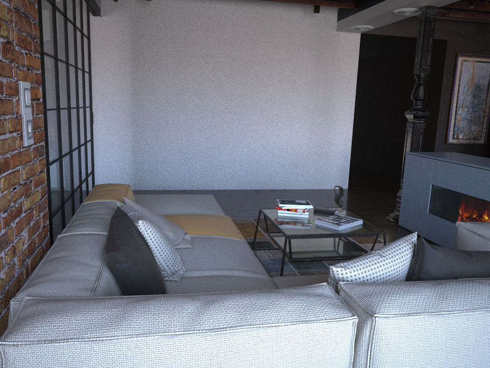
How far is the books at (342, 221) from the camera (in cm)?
324.6
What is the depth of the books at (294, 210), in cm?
348.1
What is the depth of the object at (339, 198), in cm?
365.4
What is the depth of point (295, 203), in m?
3.488
